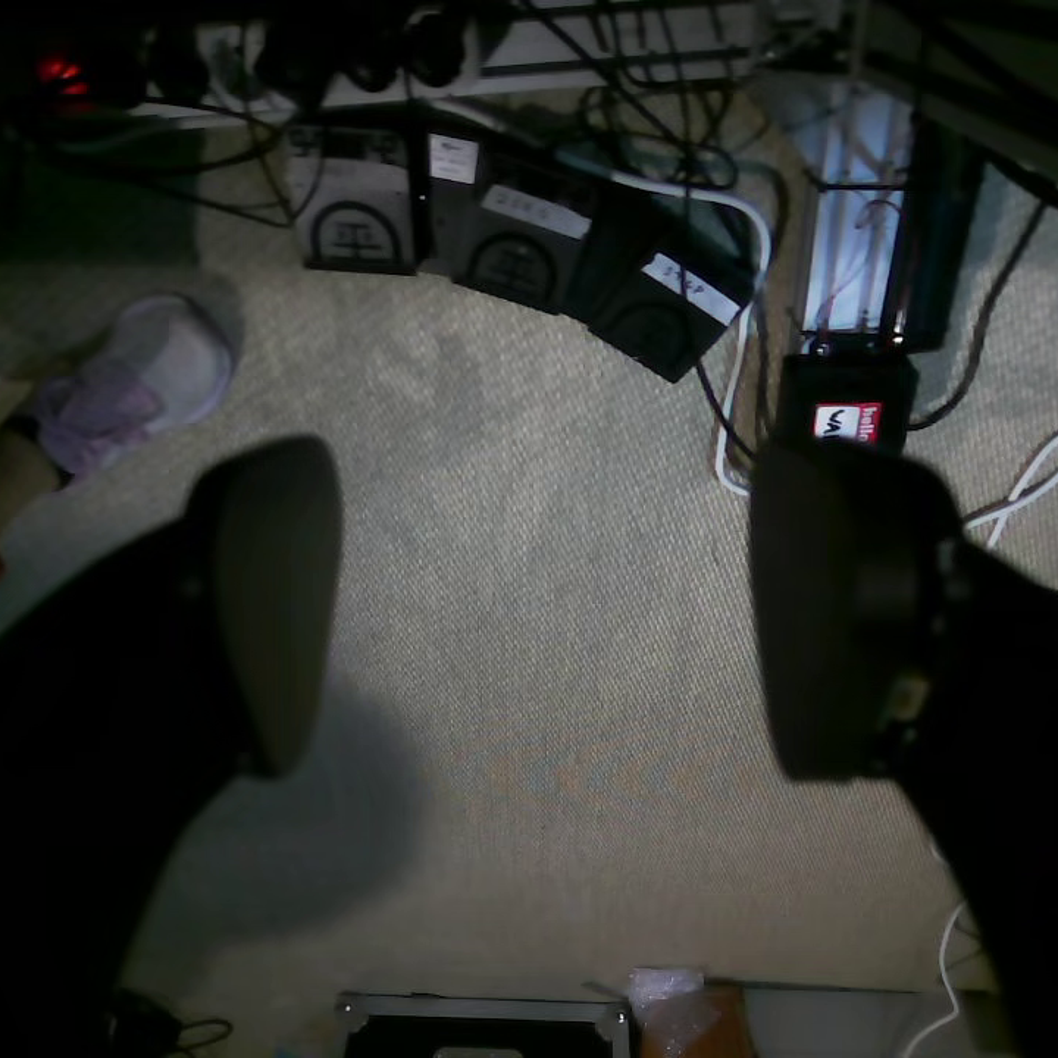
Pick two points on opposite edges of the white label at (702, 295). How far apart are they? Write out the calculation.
True size: about 8.1 cm
Edge pixels: (651, 262), (733, 315)
Size in the image = sqrt((733 - 651)^2 + (315 - 262)^2) = 98 px
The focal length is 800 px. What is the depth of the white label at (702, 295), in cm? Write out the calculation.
Depth = focal length * true size / size in the image = 800 * 8.1 / 98 = 66.1 cm
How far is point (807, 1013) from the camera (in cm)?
123.5
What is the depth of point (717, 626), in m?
0.873
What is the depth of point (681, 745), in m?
0.982
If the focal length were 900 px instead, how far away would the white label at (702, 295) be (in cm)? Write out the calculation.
Depth = focal length * true size / size in the image = 900 * 8.1 / 98 = 74.4 cm
